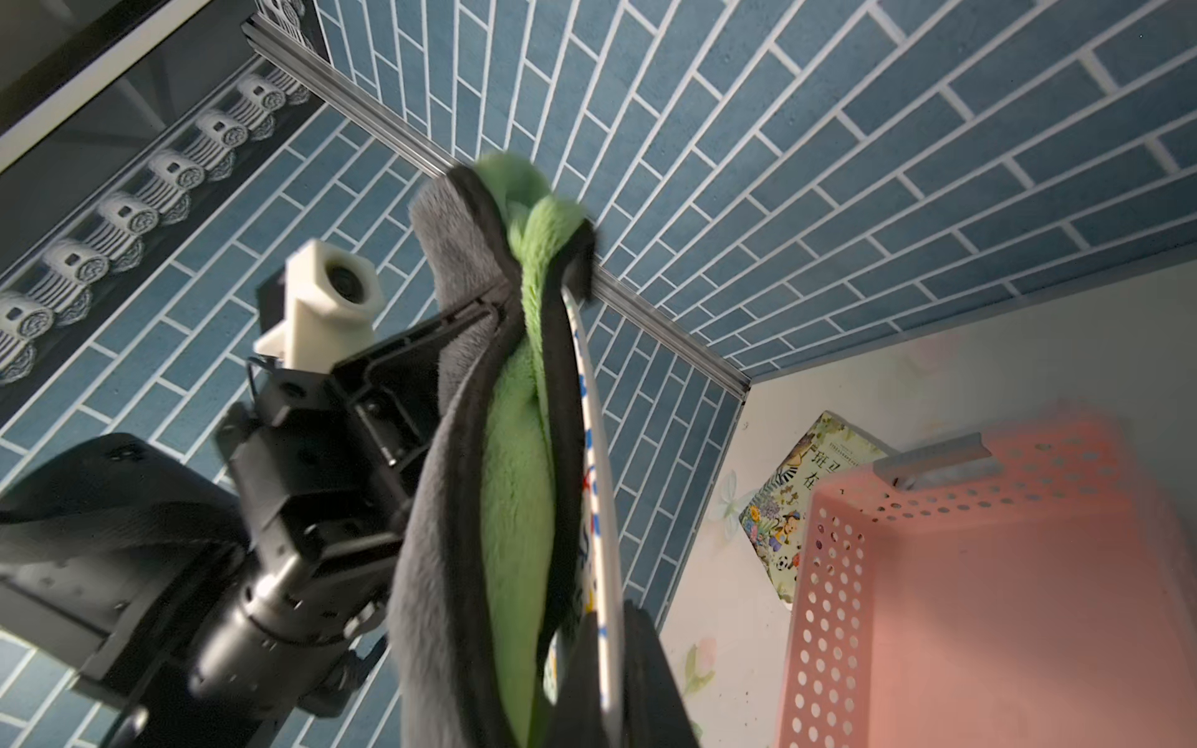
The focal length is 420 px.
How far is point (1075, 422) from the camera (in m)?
0.266
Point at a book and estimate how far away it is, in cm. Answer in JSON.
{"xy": [829, 450], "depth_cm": 53.3}
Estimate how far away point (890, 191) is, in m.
0.412
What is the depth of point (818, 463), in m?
0.536
